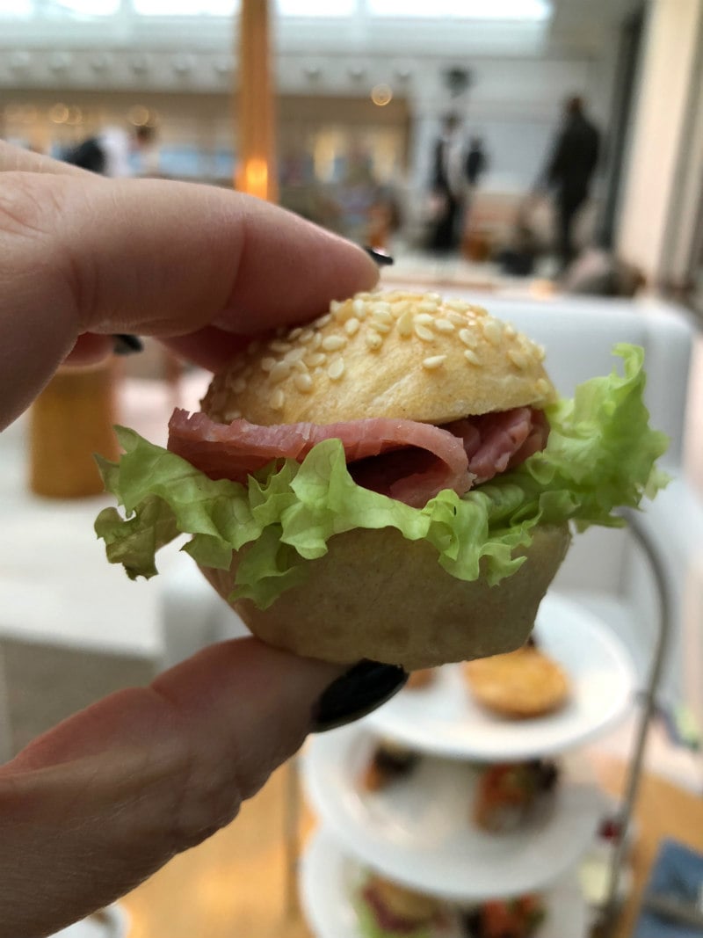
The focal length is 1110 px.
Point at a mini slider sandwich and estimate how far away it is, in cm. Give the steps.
Location: (387, 479)
Endpoints: (100, 517), (663, 447)
Apparent span = sqrt((663 - 100)^2 + (517 - 447)^2) = 567 px
Real span: about 8.3 cm
Distance from the camera = focal length * real span / apparent span = 1110 * 8.3 / 567 = 16.2 cm
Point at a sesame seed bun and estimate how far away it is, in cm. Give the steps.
Location: (382, 562)
Endpoints: (380, 294), (408, 669)
Apparent span = sqrt((408 - 380)^2 + (669 - 294)^2) = 376 px
Real span: about 5.6 cm
Distance from the camera = focal length * real span / apparent span = 1110 * 5.6 / 376 = 16.5 cm
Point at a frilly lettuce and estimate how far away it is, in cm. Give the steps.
Location: (334, 504)
Endpoints: (99, 536), (662, 452)
Apparent span = sqrt((662 - 99)^2 + (536 - 452)^2) = 569 px
Real span: about 8.0 cm
Distance from the camera = focal length * real span / apparent span = 1110 * 8.0 / 569 = 15.6 cm
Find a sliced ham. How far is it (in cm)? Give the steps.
Location: (371, 449)
Endpoints: (169, 447), (543, 447)
Apparent span = 543 - 169 = 374 px
Real span: about 5.4 cm
Distance from the camera = focal length * real span / apparent span = 1110 * 5.4 / 374 = 16.0 cm
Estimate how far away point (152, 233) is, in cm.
15.5
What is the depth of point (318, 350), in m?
0.172
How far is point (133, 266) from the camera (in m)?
0.155
